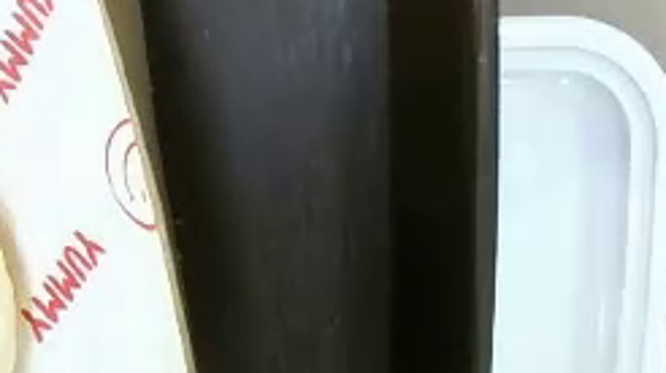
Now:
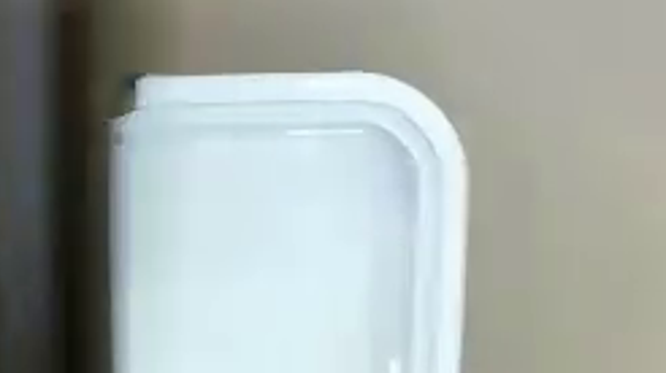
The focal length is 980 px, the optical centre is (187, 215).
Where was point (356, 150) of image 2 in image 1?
[563, 101]
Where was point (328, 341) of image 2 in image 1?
[531, 308]
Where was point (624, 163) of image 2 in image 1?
out of view
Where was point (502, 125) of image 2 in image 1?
out of view
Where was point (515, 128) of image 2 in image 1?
out of view
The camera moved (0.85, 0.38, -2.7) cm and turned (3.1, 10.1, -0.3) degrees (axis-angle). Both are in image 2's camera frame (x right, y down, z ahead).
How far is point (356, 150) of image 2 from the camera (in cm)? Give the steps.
In image 1: (563, 101)
Lens distortion: too large to triangulate
Depth ≈ 38.9 cm
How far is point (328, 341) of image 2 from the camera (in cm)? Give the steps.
In image 1: (531, 308)
Lens distortion: too large to triangulate
Depth ≈ 40.9 cm
